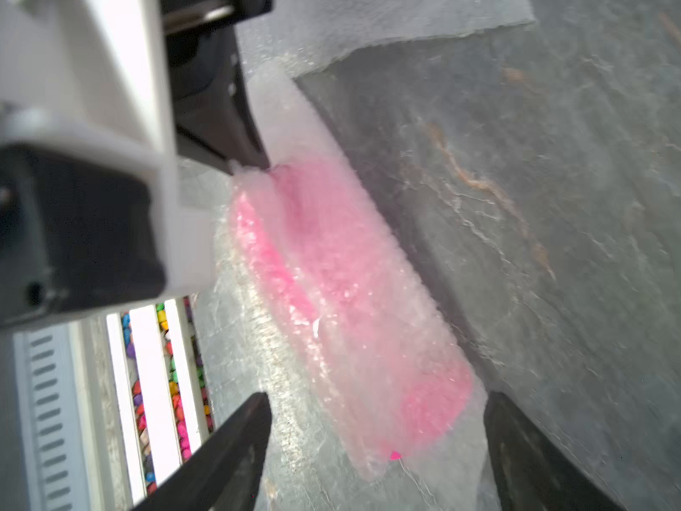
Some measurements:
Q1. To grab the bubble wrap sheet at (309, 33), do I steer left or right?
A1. left

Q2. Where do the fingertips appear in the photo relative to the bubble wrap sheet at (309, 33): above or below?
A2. below

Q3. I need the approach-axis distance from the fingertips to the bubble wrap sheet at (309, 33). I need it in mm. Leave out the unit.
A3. 278

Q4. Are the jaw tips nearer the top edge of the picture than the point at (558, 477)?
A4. yes

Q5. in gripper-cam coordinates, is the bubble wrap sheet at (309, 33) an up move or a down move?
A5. up

